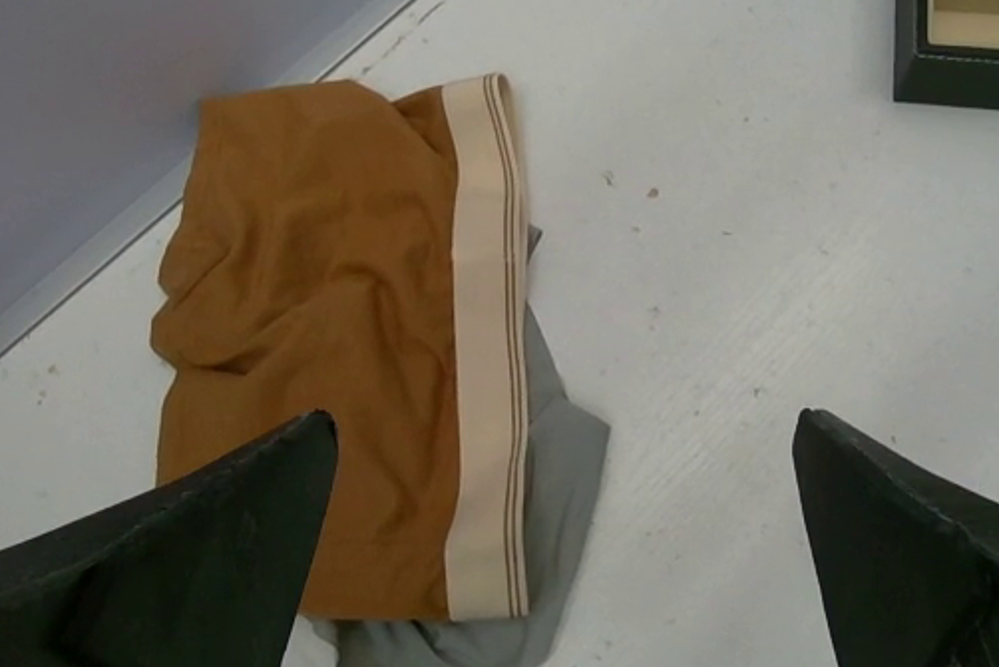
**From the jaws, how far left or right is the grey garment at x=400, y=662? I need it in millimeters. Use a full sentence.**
The arm's lateral step to align the jaws with the grey garment at x=400, y=662 is 88 millimeters to the left.

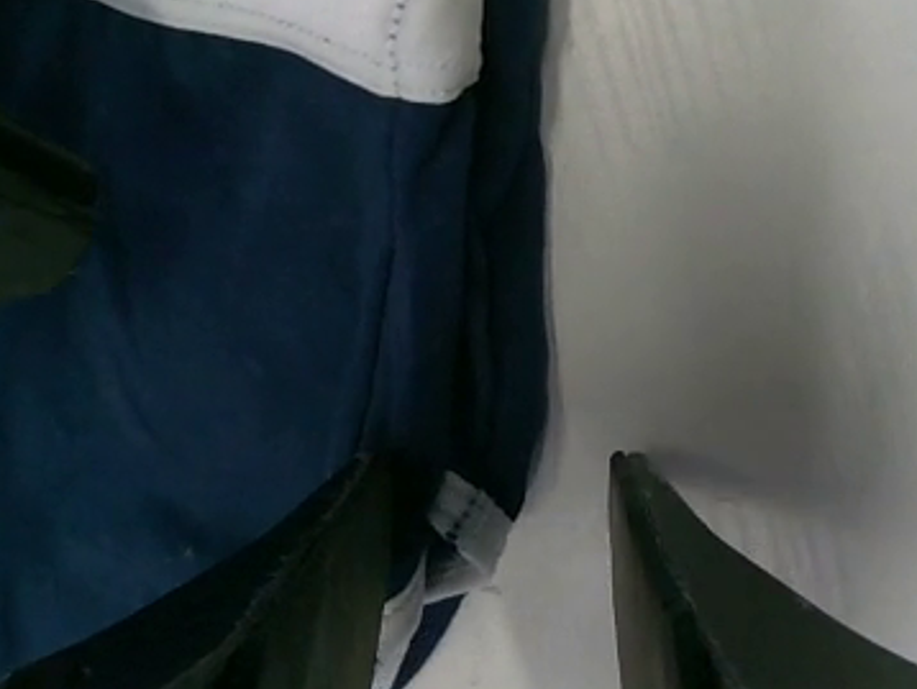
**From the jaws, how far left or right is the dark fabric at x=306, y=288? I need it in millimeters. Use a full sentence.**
The arm's lateral step to align the jaws with the dark fabric at x=306, y=288 is 30 millimeters to the left.

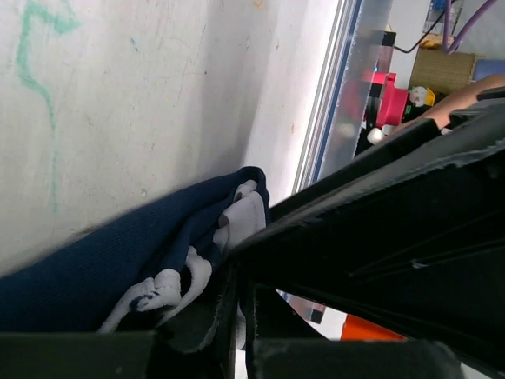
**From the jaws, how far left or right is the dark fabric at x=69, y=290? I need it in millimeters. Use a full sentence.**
The arm's lateral step to align the jaws with the dark fabric at x=69, y=290 is 31 millimeters to the left.

